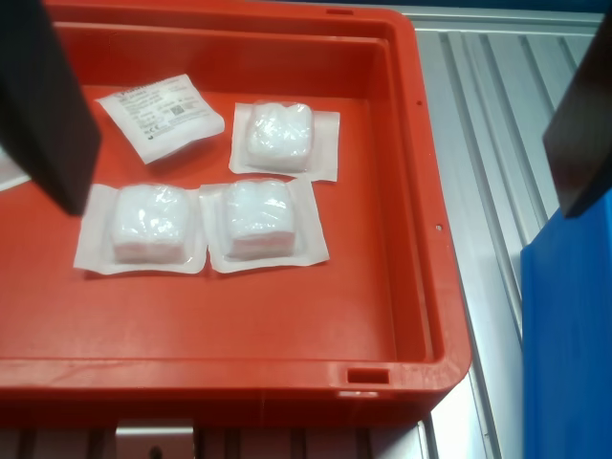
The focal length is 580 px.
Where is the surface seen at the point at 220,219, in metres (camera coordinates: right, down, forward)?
(-0.061, -0.003, 0.411)

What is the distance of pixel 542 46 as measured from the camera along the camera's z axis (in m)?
0.572

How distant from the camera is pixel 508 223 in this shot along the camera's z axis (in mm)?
454

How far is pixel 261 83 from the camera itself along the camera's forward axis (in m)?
0.491

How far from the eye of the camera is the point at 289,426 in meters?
0.354

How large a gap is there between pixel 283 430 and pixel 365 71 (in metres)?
0.289

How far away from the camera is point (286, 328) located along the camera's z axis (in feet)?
1.275

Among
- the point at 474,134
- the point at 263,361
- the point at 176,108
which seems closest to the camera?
the point at 263,361

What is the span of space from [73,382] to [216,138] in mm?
238

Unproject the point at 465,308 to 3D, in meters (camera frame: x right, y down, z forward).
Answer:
(0.112, 0.060, 0.411)

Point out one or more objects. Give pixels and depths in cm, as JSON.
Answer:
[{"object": "puffy white square bandages", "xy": [256, 218], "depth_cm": 39.7}]

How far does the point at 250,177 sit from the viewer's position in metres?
0.451

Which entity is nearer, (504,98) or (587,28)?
(504,98)

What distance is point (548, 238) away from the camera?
397 mm

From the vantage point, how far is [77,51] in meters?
0.458

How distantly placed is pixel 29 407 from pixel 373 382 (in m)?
0.181

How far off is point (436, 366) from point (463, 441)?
88mm
